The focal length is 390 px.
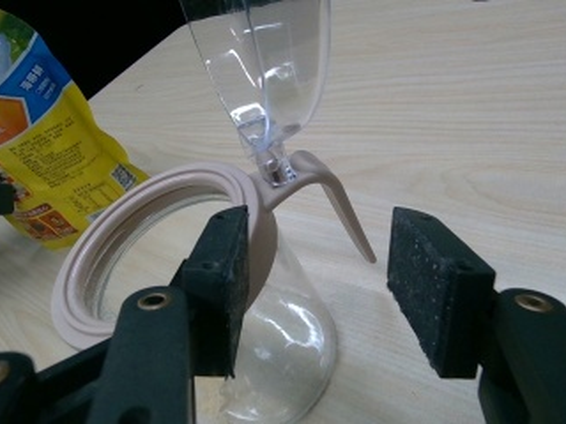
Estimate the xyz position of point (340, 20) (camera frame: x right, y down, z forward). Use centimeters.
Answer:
(6.8, -22.7, 45.2)

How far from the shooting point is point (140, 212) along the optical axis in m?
0.161

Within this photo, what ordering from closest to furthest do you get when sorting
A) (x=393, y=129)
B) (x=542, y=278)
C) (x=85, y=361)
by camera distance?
1. (x=85, y=361)
2. (x=542, y=278)
3. (x=393, y=129)

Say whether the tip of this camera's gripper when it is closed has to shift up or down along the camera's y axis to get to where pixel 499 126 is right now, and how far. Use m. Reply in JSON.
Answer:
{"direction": "up", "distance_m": 0.061}

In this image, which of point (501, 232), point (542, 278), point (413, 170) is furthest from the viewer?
point (413, 170)

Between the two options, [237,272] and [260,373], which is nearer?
[237,272]

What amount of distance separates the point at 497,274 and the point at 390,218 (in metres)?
0.065

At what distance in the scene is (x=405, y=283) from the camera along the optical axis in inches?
3.79

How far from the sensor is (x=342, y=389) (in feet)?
0.551

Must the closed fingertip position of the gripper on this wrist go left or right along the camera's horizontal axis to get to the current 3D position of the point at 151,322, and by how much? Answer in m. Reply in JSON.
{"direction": "left", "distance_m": 0.031}

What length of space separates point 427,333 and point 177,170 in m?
0.112

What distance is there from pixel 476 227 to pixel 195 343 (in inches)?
6.85

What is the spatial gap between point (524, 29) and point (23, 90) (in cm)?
37.2

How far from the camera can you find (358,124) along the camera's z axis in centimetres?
29.7

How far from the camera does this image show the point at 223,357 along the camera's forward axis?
0.075 m

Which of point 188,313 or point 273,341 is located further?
point 273,341

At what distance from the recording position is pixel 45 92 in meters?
0.260

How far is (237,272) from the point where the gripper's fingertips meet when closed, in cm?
3.8

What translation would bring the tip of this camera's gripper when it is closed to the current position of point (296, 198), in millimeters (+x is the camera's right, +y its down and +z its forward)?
(-1, -16, 153)

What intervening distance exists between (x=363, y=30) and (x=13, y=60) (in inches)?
12.63

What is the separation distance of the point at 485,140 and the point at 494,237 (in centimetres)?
7.7

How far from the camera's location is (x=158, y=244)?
28.7 cm

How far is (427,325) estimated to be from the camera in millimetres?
83

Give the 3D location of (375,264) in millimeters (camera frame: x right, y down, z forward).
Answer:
(50, 28, 205)

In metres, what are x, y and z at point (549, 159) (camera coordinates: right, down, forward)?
(0.146, -0.029, 0.209)

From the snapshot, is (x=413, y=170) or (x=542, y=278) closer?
(x=542, y=278)

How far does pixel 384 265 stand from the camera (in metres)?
0.203
